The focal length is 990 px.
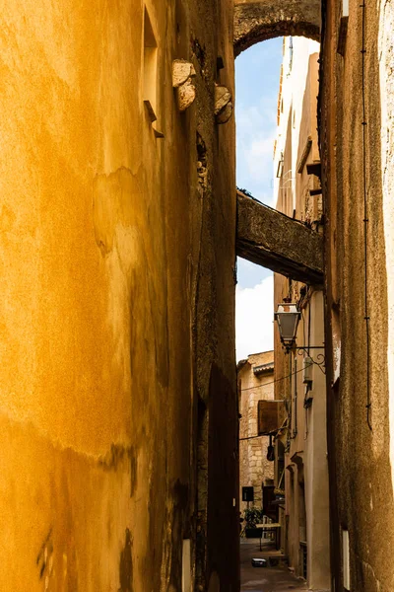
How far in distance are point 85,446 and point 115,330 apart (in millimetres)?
918

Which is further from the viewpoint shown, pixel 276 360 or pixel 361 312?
pixel 276 360

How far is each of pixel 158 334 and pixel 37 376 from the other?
3194mm

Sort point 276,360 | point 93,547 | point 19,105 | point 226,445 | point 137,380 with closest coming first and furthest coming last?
point 19,105 → point 93,547 → point 137,380 → point 226,445 → point 276,360

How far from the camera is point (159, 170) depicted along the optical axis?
6883 mm

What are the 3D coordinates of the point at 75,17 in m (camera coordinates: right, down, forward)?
(-0.52, -1.19, 4.24)

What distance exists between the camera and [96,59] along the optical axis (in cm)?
466

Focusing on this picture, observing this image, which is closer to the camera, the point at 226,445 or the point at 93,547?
the point at 93,547

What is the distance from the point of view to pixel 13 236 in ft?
10.6

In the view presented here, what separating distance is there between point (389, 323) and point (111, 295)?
143cm

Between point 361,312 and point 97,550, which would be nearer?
point 97,550

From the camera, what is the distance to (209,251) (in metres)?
10.5

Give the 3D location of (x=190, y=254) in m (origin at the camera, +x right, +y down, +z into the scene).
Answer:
(-0.06, -0.38, 8.95)

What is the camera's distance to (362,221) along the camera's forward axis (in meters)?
6.05

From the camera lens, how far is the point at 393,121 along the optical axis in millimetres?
4219

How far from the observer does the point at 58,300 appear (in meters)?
3.82

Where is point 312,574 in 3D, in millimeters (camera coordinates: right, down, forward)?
(1690, 4062, 14445)

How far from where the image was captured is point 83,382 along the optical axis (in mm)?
4211

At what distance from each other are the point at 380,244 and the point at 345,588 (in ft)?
15.2

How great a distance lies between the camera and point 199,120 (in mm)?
10094

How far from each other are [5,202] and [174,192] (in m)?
4.71

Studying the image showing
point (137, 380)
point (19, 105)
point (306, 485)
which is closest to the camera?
point (19, 105)

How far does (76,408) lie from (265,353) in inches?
1373
